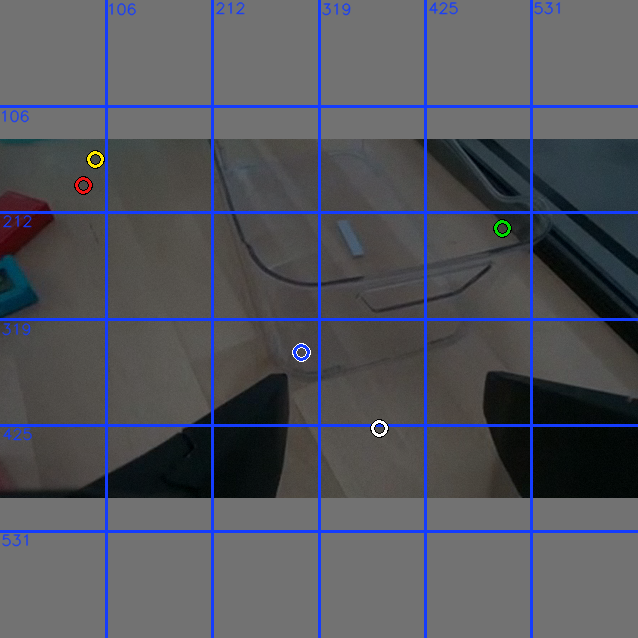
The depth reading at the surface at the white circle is 28.4 cm.
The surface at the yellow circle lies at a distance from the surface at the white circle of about 33.8 cm.
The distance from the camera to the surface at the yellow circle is 41.6 cm.
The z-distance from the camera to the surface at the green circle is 39.9 cm.
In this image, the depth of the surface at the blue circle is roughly 31.2 cm.
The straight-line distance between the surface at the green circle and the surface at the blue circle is 22.0 cm.
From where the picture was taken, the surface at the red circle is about 39.5 cm away.
